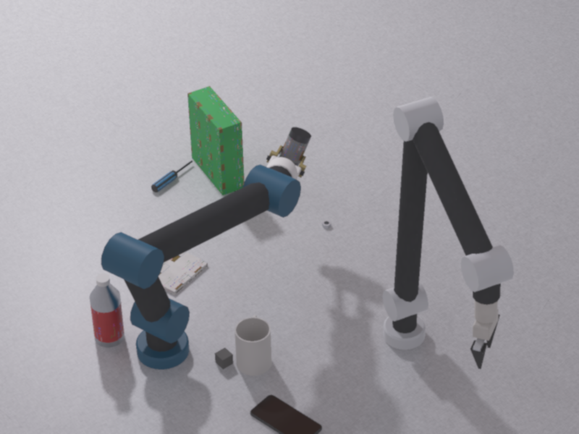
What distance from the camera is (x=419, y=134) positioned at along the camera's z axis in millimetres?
3479

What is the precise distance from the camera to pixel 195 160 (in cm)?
442.4

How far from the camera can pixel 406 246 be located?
372.3 cm

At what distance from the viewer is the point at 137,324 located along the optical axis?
383.6cm

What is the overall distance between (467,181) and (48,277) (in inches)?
41.57

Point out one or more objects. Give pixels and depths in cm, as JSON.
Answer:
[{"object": "screwdriver", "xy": [167, 179], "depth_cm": 434.7}, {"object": "cube", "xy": [224, 358], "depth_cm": 386.1}]

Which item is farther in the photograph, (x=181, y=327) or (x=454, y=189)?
(x=181, y=327)

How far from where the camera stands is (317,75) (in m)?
4.70

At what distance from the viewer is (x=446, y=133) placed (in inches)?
177.13

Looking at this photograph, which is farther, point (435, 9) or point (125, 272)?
point (435, 9)

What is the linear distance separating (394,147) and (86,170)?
2.550ft

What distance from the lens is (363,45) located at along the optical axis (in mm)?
4800

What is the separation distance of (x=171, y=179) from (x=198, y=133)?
134 mm

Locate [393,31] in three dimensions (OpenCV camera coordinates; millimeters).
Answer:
(286, -511, 4847)

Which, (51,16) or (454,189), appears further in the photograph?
(51,16)

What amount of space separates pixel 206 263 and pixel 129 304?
0.21 m

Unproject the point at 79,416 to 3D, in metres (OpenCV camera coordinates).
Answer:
(-0.449, 0.428, 3.776)

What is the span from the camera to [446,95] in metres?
4.62
